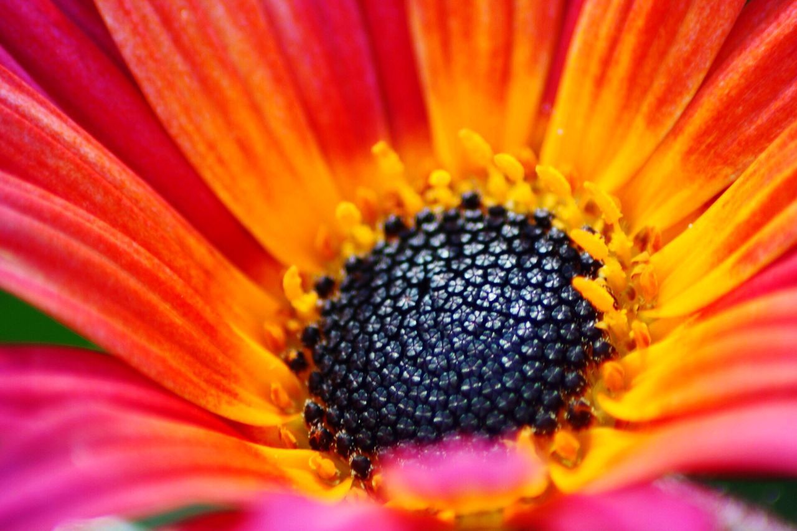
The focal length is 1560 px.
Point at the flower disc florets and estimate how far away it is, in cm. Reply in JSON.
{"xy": [452, 333], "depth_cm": 7.4}
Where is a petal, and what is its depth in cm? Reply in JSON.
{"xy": [461, 476], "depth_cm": 5.4}
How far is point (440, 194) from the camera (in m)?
0.09
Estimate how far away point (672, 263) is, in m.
0.07
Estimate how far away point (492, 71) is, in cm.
8.5
